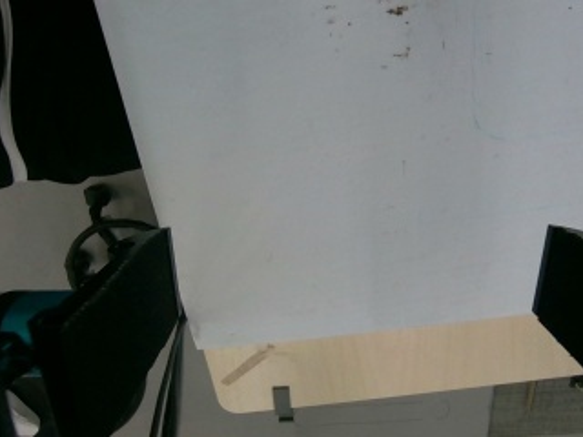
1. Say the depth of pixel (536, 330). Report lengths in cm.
45.2 cm
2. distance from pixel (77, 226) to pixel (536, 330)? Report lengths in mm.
1164 mm
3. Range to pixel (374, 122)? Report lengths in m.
0.350 m
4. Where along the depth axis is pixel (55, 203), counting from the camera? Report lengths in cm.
114.8 cm
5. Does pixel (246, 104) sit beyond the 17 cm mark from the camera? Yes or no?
Yes
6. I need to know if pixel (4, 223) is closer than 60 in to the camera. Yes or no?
Yes
